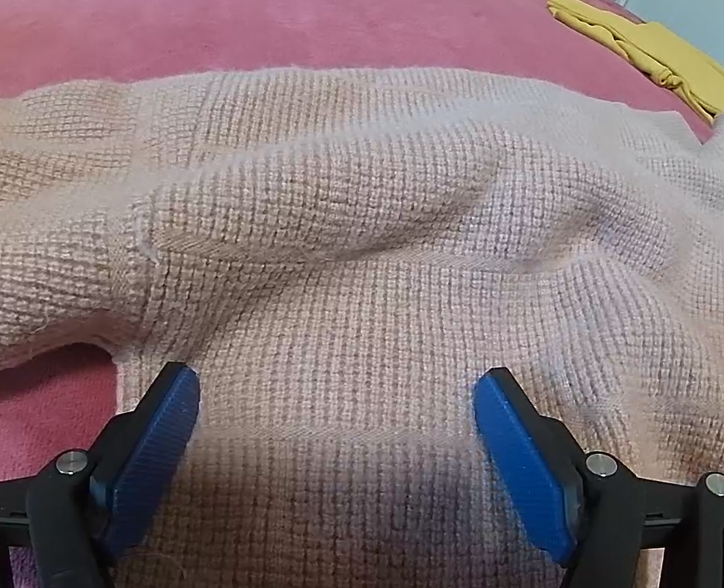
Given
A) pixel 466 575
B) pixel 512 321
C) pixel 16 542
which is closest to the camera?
pixel 16 542

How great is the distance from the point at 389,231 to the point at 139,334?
0.249 ft

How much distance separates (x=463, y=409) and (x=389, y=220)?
5.8 cm

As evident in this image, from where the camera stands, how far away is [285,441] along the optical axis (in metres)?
0.106

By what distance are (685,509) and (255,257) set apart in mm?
115

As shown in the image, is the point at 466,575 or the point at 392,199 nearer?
the point at 466,575

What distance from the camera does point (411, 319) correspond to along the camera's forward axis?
0.126m

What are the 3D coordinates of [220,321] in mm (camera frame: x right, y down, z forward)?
(-37, 8, 117)

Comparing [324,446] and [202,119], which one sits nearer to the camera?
[324,446]

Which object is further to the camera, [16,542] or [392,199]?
[392,199]

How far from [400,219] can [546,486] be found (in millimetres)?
86

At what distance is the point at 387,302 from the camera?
12.8 centimetres

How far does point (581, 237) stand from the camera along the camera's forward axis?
0.144 m

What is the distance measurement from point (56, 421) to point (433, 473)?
99 mm

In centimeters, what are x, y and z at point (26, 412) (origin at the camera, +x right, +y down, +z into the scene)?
(-9.0, 3.5, 9.7)

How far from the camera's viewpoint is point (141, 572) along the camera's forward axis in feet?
0.266

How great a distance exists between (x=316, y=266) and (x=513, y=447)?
0.071 meters

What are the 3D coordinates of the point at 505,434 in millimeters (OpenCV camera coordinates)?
(31, 31, 94)

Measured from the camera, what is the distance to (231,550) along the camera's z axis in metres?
0.090

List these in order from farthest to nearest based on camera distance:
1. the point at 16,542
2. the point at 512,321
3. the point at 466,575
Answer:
the point at 512,321, the point at 466,575, the point at 16,542

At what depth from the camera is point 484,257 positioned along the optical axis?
0.453ft

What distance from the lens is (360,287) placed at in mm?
128

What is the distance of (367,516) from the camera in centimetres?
9.9
